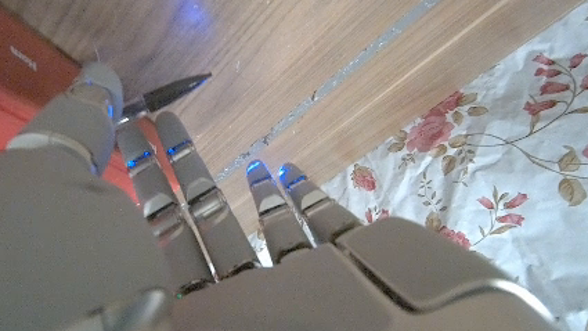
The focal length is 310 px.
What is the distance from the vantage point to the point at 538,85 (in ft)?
1.55

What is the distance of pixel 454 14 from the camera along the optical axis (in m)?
0.32

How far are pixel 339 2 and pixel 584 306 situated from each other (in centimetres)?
40.7

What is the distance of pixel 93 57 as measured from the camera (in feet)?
0.47

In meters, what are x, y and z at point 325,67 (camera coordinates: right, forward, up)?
(0.023, 0.269, 0.072)

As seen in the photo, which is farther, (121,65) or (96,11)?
(121,65)

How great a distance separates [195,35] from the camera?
17.2 centimetres

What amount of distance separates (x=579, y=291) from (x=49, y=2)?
1.733 ft

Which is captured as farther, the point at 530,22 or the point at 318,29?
the point at 530,22

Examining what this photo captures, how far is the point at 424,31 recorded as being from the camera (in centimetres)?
31.2

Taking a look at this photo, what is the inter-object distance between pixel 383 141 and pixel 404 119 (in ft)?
0.15

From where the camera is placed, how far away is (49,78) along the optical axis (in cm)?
11.8

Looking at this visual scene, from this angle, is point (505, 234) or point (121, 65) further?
point (505, 234)

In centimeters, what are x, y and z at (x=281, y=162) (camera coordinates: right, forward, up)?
(-1.8, 38.3, 0.2)

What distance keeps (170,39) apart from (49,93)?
0.07 metres

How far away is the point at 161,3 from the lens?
14.7 cm

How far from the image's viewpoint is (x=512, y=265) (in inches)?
16.77

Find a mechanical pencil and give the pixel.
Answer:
(172, 89)
